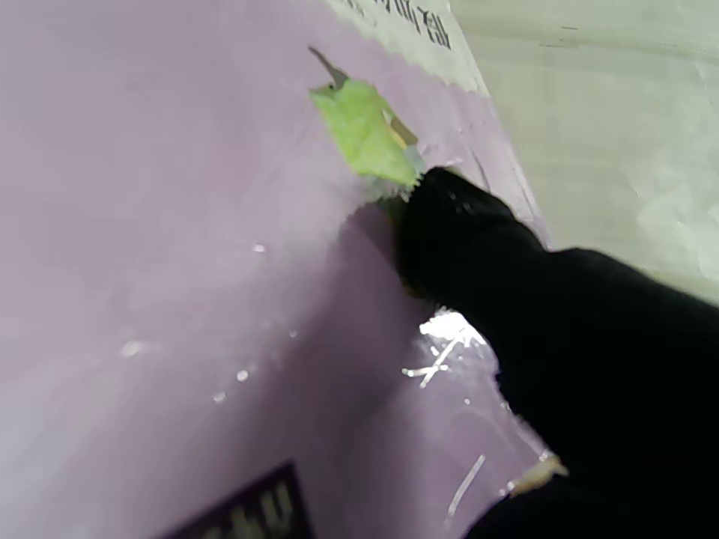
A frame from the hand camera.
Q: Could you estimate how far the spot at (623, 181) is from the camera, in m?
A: About 0.543 m
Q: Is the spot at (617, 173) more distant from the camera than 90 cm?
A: No
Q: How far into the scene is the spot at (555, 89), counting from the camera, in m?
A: About 0.568 m
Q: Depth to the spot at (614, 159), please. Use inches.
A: About 21.5 in
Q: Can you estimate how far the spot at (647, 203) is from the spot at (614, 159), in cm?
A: About 7.6 cm
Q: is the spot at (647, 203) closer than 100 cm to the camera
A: Yes
